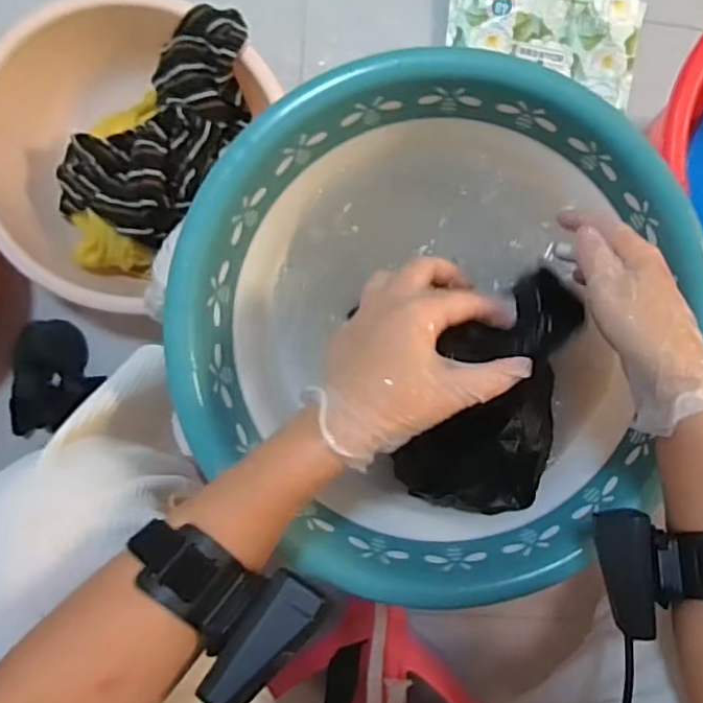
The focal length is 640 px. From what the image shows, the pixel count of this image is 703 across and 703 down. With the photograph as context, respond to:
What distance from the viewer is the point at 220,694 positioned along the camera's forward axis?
1.077ft

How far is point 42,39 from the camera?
0.734 metres

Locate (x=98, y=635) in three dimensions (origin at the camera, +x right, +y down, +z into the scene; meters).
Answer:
(-0.110, 0.130, 0.319)

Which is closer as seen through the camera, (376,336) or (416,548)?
(376,336)

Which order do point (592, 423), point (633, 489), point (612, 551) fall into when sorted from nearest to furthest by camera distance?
point (612, 551)
point (633, 489)
point (592, 423)

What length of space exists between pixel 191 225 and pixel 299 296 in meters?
0.133

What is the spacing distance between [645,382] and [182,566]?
0.261 m

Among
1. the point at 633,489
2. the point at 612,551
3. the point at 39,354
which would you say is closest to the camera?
the point at 612,551

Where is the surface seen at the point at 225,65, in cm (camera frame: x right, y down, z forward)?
(-12.2, -30.1, 70.9)

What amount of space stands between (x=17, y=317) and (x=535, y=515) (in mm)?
666

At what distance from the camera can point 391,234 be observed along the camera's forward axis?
0.545 metres

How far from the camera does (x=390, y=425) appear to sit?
0.359m

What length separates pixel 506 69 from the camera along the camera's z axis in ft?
1.382

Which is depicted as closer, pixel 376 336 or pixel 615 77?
pixel 376 336

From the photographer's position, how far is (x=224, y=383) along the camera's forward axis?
1.527 feet

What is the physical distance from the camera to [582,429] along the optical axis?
0.516m

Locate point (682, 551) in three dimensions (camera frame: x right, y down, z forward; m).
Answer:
(0.187, 0.112, 0.327)

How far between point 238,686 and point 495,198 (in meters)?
0.389

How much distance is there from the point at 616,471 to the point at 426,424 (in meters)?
0.184

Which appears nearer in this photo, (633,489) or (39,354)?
(633,489)

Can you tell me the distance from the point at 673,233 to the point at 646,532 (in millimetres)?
218

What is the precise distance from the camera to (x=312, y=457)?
0.351 metres

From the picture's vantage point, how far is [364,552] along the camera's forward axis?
45.5 cm
